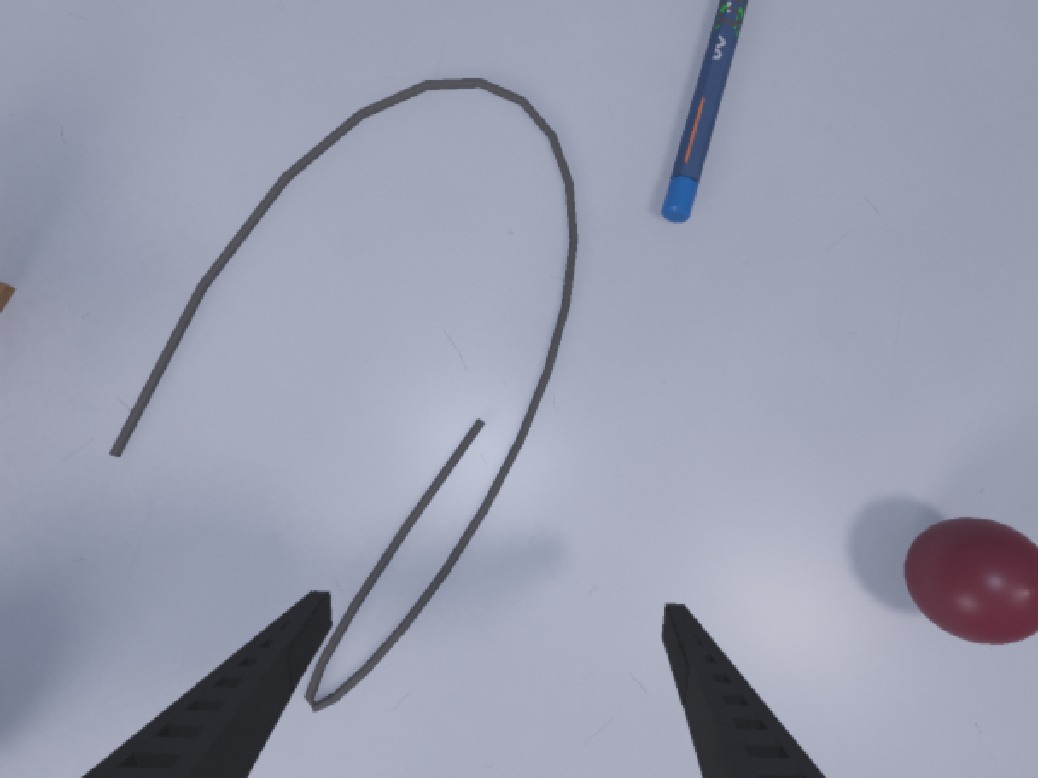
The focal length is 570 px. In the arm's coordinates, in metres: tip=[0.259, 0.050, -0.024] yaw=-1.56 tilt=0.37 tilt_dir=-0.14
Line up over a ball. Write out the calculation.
Ball: pixel (980, 580)
Spot straight below the gripper: (499, 581)
Offset right in the image ≈ 0.143 m
Offset up in the image ≈ 0.010 m
Image right, in the arm's axes = (cos(yaw), sin(yaw)) = (cos(-1.56), sin(-1.56)) = (0.011, -1.000)
Image up, in the arm's axes = (-sin(yaw), cos(yaw)) = (1.000, 0.011)
Move = offset right × image right + offset up × image up = 0.143 × (0.011, -1.000) + 0.010 × (1.000, 0.011) = (0.012, -0.143) m
Goal = tip + move = (0.259, 0.050) + (0.012, -0.143) = (0.271, -0.093) m
Distance to move = √(0.012² + (-0.143)²) = 0.144 m
Lined up before the move (within 0.02 m)? 0.144 ≥ 0.02, so no
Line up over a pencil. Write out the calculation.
Pencil: pixel (704, 111)
Spot straight below the gripper: (499, 581)
Offset right in the image ≈ 0.067 m
Offset up in the image ≈ 0.171 m
Image right, in the arm's axes = (cos(yaw), sin(yaw)) = (cos(-1.56), sin(-1.56)) = (0.011, -1.000)
Image up, in the arm's axes = (-sin(yaw), cos(yaw)) = (1.000, 0.011)
Move = offset right × image right + offset up × image up = 0.067 × (0.011, -1.000) + 0.171 × (1.000, 0.011) = (0.172, -0.065) m
Goal = tip + move = (0.259, 0.050) + (0.172, -0.065) = (0.431, -0.015) m
Distance to move = √(0.172² + (-0.065)²) = 0.184 m
Lined up before the move (within 0.02 m)? 0.184 ≥ 0.02, so no
